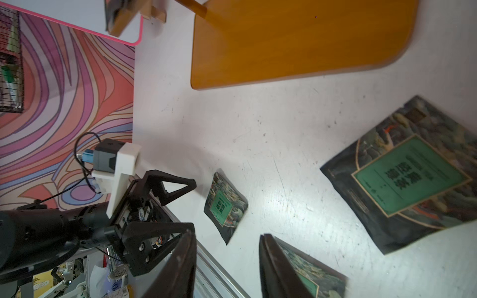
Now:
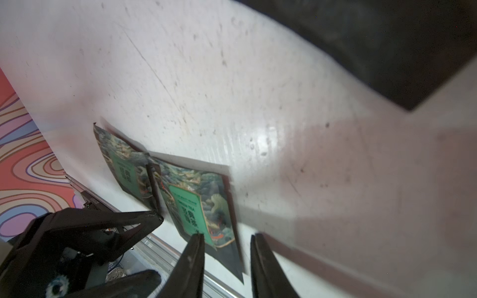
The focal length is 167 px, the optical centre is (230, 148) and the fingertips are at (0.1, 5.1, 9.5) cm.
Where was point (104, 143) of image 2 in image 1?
[219, 185]
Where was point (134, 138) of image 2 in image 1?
[241, 192]
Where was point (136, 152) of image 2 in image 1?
[242, 201]
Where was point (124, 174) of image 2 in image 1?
[219, 206]
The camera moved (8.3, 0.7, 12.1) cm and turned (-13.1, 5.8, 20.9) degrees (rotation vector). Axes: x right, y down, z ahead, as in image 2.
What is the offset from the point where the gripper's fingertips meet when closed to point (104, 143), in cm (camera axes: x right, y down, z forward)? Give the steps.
Match in image 1: (219, 185)
Lens distortion: small
Corrected for the turn = (219, 185) rotated by (13.1, -5.8, -20.9) degrees = (210, 152)
Parallax in x = 210 − 104 = 106 px
Pixels from centre = 210 − 230 = -20 px
Depth = (focal length × move right − pixels from centre × move ahead) / parallax = (167 × 8.3 − (-20) × 12.1) / 106 = (1386.1 − (-242)) / 106 = 1628.1 / 106 = 15.4 cm
Right of the camera = (x − centre x) × depth / focal length = (104 − 230) × 15.4 / 167 = -11.6 cm
Down from the camera = (y − centre y) × depth / focal length = (143 − 148) × 15.4 / 167 = -0.5 cm
Offset = (right, down, depth) − fingertips = (-11.6, -0.5, 15.4) − (0.1, 5.1, 9.5) = (-11.7, -5.6, 5.9) cm
Would closing now pinch that exact spot? no
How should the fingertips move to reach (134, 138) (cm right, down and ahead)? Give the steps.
Match in image 1: (241, 192)
Lens distortion: small
Corrected for the turn = (241, 192) rotated by (13.1, -5.8, -20.9) degrees = (232, 150)
Parallax in x = 232 − 134 = 98 px
Pixels from centre = 232 − 230 = 2 px
Depth = (focal length × move right − pixels from centre × move ahead) / parallax = (167 × 8.3 − 2 × 12.1) / 98 = (1386.1 − 24.2) / 98 = 1361.9 / 98 = 13.9 cm
Right of the camera = (x − centre x) × depth / focal length = (134 − 230) × 13.9 / 167 = -8.0 cm
Down from the camera = (y − centre y) × depth / focal length = (138 − 148) × 13.9 / 167 = -0.8 cm
Offset = (right, down, depth) − fingertips = (-8.0, -0.8, 13.9) − (0.1, 5.1, 9.5) = (-8.1, -5.9, 4.4) cm
Would closing now pinch that exact spot? no
